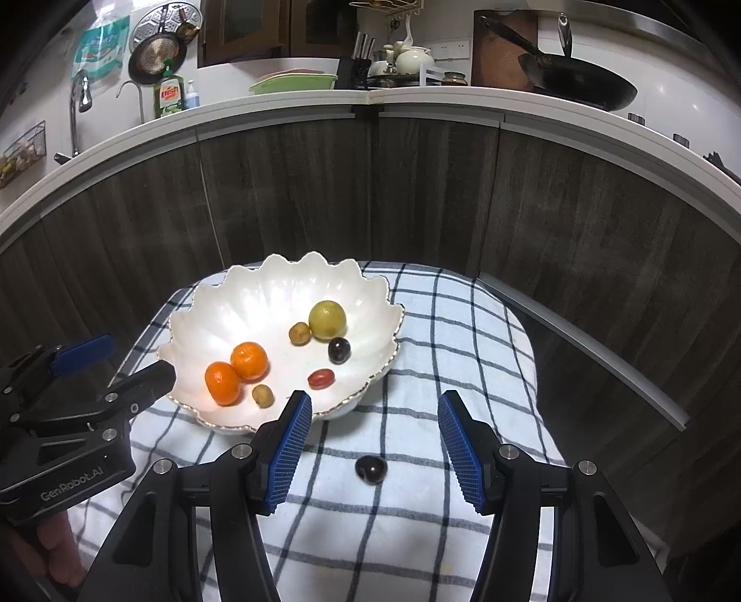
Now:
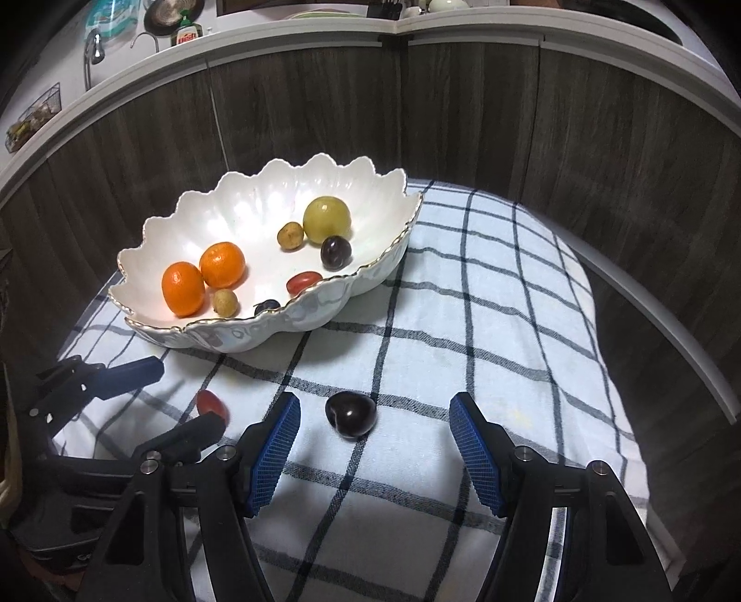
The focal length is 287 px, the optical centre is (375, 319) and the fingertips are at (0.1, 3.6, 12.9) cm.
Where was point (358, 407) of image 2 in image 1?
[377, 464]
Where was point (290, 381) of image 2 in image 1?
[323, 451]
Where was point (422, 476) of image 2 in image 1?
[420, 501]
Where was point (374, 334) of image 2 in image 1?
[376, 412]
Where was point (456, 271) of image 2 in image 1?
[428, 356]
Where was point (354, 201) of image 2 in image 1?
[346, 300]
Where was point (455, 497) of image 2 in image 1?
[442, 511]
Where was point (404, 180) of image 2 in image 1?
[386, 289]
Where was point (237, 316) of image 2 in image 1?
[273, 405]
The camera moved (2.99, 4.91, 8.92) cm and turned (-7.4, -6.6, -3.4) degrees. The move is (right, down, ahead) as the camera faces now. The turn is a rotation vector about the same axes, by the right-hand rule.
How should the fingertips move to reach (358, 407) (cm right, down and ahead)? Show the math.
In image 1: (377, 464)
Lens distortion: small
Corrected for the turn = (377, 464) rotated by (7.4, 6.6, 3.4) degrees = (402, 422)
Shift in x = 402 − 358 = 44 px
Pixels from centre = 402 − 375 = 27 px
Depth = (focal length × move right − pixels from centre × move ahead) / shift = (287 × 2.99 − 27 × 8.92) / 44 = (858.13 − 240.84) / 44 = 617.29 / 44 = 14.0 cm
Right of the camera = (x − centre x) × depth / focal length = (358 − 375) × 14.0 / 287 = -0.8 cm
Down from the camera = (y − centre y) × depth / focal length = (407 − 319) × 14.0 / 287 = 4.3 cm
Offset = (right, down, depth) − fingertips = (-0.8, 4.3, 14.0) − (0.1, 3.6, 12.9) = (-0.9, 0.7, 1.1) cm
Would the fingertips close on that exact spot? maybe
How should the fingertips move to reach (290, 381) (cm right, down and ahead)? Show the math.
In image 1: (323, 451)
Lens distortion: small
Corrected for the turn = (323, 451) rotated by (7.4, 6.6, 3.4) degrees = (352, 405)
Shift in x = 352 − 290 = 62 px
Pixels from centre = 352 − 375 = -23 px
Depth = (focal length × move right − pixels from centre × move ahead) / shift = (287 × 2.99 − (-23) × 8.92) / 62 = (858.13 − (-205.16)) / 62 = 1063.29 / 62 = 17.1 cm
Right of the camera ≈ -5.3 cm
Down from the camera ≈ 3.9 cm
Offset = (right, down, depth) − fingertips = (-5.3, 3.9, 17.1) − (0.1, 3.6, 12.9) = (-5.4, 0.3, 4.2) cm
Would the fingertips close on that exact spot? no
